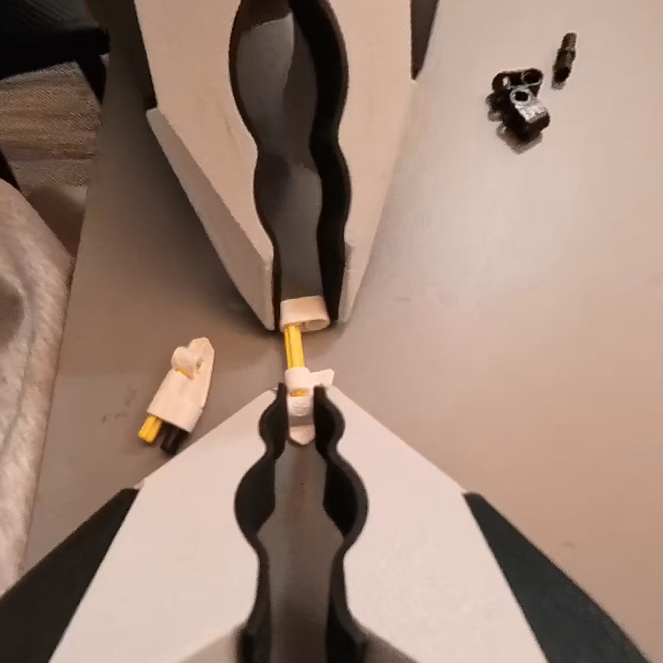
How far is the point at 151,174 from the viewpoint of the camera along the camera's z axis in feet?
0.655

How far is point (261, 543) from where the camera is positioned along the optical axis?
13.8cm

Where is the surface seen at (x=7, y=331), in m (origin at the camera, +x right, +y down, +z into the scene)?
(-0.114, 0.001, 0.181)

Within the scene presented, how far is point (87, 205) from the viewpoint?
0.639 feet

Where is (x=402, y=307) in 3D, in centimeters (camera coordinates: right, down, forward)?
(2.1, -0.5, 17.0)

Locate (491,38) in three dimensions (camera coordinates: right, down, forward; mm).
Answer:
(56, -101, 218)

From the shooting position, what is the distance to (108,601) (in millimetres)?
66

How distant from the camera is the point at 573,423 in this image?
15.0 cm

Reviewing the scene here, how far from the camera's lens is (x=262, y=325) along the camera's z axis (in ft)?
0.557

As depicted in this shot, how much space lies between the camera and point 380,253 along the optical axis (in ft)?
0.589

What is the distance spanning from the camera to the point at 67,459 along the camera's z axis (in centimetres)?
15.2

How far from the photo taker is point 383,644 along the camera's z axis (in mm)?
62
